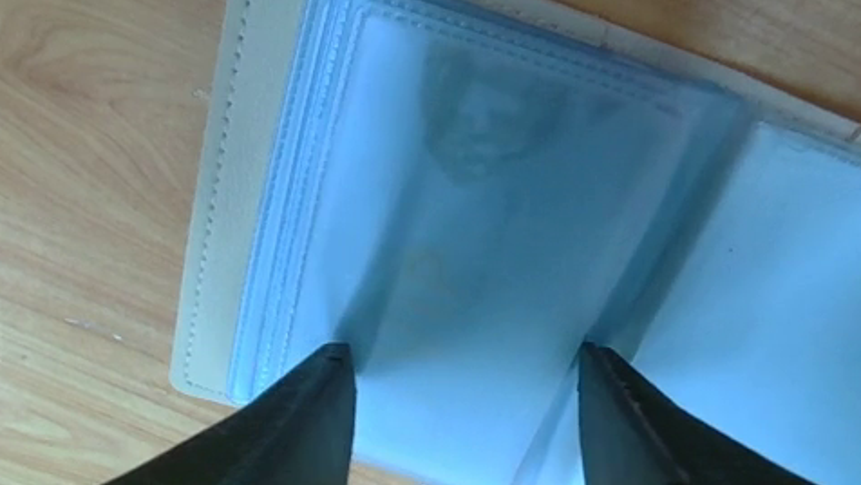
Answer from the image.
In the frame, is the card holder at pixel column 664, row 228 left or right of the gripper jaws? right
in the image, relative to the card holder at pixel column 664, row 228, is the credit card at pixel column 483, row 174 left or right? left
